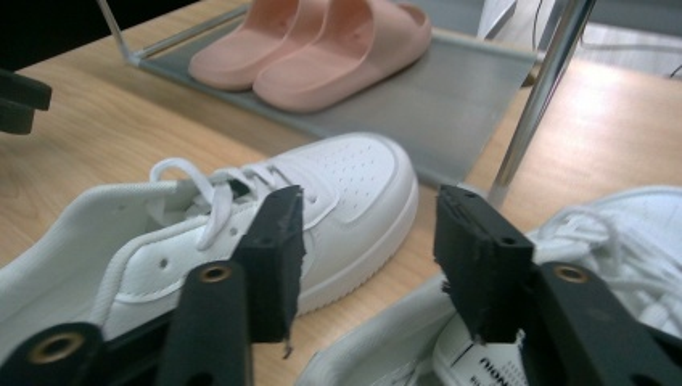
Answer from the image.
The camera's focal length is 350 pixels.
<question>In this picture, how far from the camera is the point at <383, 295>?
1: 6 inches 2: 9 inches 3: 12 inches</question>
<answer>2</answer>
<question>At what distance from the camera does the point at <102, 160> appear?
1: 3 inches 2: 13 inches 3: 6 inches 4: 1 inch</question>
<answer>2</answer>
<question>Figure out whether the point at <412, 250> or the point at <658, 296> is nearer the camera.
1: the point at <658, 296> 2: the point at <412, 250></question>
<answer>1</answer>
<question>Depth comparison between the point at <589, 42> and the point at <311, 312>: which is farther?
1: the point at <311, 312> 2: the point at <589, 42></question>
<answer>2</answer>
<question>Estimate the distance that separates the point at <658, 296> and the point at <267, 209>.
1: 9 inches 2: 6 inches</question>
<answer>2</answer>
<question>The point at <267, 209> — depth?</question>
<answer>4 inches</answer>
